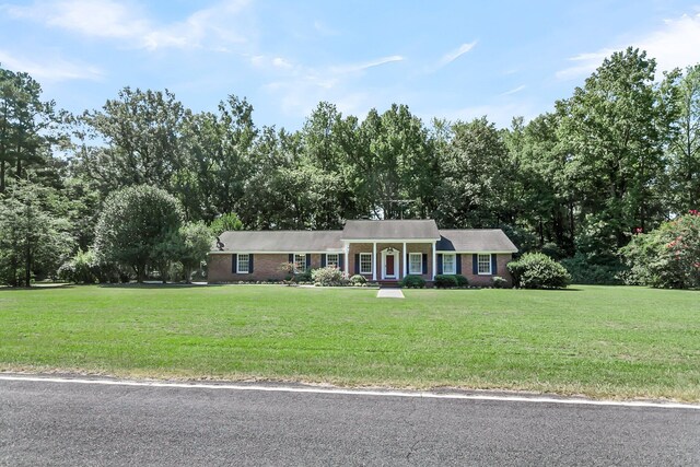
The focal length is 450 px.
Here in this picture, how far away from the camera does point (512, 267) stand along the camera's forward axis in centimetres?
2820

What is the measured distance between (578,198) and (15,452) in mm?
44627

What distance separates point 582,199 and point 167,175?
3978 centimetres

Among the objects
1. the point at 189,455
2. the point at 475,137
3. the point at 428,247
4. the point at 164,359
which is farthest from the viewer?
the point at 475,137

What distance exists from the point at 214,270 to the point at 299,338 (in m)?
25.9

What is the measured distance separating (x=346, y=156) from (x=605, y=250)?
24331 millimetres

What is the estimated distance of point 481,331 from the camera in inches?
377

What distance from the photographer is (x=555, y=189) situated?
4059 cm

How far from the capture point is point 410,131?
41781 millimetres

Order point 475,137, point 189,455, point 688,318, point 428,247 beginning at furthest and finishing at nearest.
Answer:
point 475,137 → point 428,247 → point 688,318 → point 189,455

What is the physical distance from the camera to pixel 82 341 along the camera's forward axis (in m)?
8.22

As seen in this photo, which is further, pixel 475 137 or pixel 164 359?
pixel 475 137

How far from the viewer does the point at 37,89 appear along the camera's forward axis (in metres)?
42.6

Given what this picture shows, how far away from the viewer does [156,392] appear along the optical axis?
5.45m

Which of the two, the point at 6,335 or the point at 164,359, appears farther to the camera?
the point at 6,335

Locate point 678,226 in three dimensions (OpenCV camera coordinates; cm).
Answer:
(2056, -41, 2788)

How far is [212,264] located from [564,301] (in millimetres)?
24271

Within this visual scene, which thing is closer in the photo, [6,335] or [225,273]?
[6,335]

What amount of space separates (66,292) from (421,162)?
30.5 m

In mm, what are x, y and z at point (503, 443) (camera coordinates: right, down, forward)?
(1372, 1875, 3979)

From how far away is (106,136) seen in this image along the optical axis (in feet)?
139

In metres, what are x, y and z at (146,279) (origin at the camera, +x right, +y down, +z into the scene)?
(-15.56, 3.50, 34.00)

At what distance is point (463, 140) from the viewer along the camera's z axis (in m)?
42.2
